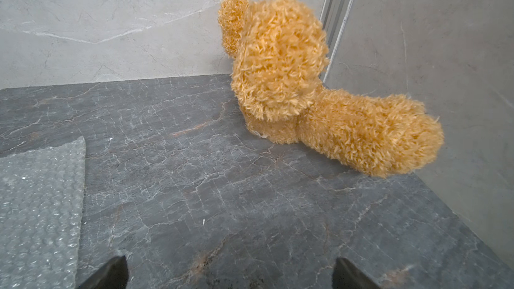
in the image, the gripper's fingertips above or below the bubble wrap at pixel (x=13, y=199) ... below
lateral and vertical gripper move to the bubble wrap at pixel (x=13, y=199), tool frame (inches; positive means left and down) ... [8.9, 2.1]
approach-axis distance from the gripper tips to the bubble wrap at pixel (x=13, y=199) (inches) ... 4.2
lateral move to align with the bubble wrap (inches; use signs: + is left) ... 8.9
